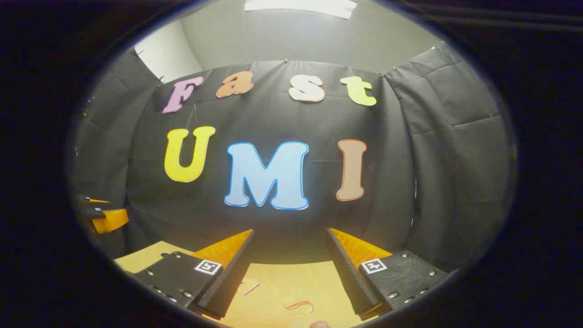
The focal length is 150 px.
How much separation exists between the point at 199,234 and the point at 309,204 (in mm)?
564

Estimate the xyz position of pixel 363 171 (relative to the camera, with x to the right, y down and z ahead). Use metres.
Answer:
(0.344, 0.023, 0.646)

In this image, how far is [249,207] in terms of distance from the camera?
0.577 meters

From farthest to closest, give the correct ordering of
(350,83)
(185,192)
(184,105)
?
(350,83) → (184,105) → (185,192)

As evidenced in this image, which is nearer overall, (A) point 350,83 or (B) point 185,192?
(B) point 185,192

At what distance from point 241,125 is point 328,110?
462 mm

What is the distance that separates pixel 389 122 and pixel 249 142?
2.632 ft

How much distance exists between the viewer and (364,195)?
62.6 cm

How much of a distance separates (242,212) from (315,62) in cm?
124.1

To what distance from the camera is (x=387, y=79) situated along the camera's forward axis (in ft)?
2.678

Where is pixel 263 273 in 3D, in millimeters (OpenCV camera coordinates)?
(-130, 549, 496)

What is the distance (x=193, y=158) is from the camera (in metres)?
0.606

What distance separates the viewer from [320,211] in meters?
0.598

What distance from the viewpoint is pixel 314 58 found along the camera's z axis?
3.095ft

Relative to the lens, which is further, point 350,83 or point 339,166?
point 350,83

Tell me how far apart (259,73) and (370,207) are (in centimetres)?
114.0

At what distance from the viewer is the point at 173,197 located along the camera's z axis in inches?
21.83

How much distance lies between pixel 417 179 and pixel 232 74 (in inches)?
56.14

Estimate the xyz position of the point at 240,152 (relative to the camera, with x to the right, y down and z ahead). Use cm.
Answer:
(-23.3, -7.8, 62.2)

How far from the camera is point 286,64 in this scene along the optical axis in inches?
32.24

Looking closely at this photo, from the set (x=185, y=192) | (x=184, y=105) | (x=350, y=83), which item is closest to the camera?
(x=185, y=192)

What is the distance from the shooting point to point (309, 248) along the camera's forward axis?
0.583m

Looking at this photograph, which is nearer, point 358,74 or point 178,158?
point 178,158
